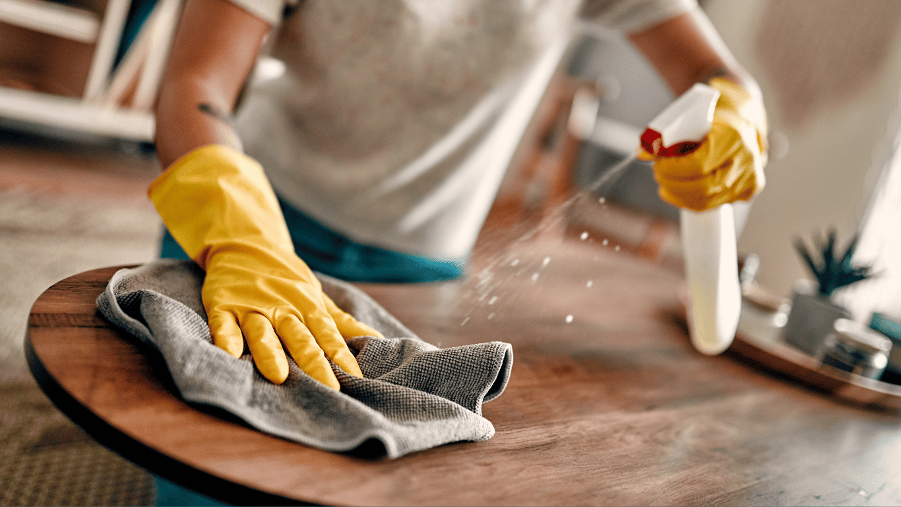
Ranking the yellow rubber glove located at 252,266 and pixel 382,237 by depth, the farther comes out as pixel 382,237.
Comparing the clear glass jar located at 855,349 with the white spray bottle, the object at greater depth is the clear glass jar.
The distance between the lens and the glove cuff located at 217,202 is 62.7 centimetres.
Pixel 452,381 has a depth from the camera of 53.0 centimetres.
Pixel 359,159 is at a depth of 87.1 centimetres.
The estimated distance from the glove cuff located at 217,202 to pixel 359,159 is 26.8 centimetres.
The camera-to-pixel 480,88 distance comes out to 87.7 centimetres.
